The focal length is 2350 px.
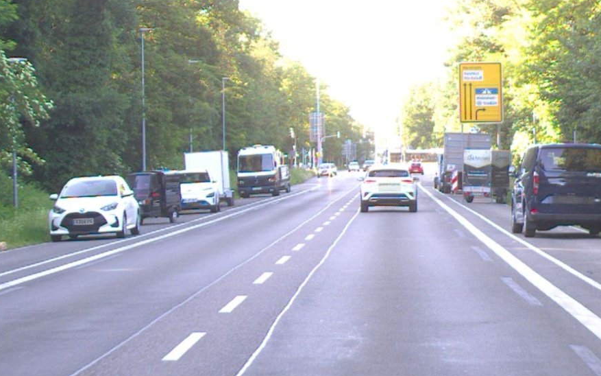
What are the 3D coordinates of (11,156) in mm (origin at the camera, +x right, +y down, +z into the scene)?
(-9716, -1044, 79507)

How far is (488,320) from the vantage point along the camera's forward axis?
22.6 metres

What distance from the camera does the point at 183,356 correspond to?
18516 millimetres

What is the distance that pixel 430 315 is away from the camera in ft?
75.9

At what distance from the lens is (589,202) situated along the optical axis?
48.6m

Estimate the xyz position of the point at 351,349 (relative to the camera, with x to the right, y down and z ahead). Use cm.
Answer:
(41, 130, 1900)

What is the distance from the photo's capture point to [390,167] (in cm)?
7440

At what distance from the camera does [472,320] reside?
22.7 m

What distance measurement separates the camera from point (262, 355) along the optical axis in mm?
18524

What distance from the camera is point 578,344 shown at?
19.4 meters

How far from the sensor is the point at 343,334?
20797 millimetres

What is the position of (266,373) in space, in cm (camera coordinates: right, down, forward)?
(-25, 133, 1702)
